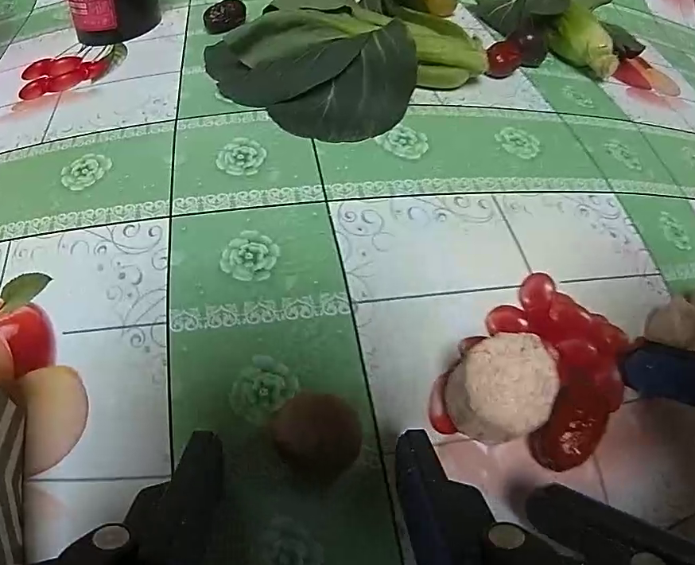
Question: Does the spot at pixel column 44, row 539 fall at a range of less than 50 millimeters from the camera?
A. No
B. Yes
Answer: A

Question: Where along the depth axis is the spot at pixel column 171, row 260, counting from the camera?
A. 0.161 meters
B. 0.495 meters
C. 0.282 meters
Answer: A

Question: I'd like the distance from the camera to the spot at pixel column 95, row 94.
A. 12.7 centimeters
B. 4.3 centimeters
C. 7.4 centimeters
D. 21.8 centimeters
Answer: D

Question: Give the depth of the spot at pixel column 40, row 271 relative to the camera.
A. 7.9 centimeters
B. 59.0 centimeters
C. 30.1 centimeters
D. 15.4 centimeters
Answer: D

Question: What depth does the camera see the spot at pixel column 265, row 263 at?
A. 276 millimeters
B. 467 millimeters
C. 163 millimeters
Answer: C

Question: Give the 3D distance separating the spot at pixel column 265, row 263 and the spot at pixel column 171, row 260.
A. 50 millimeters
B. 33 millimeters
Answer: B

